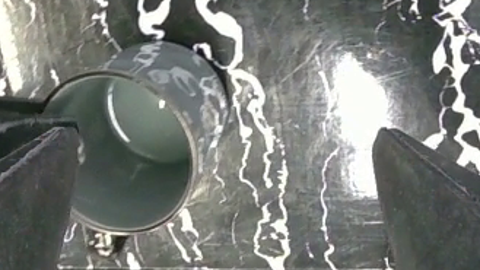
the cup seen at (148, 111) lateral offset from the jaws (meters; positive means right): -0.052
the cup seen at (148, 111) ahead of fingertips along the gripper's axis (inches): 5.4
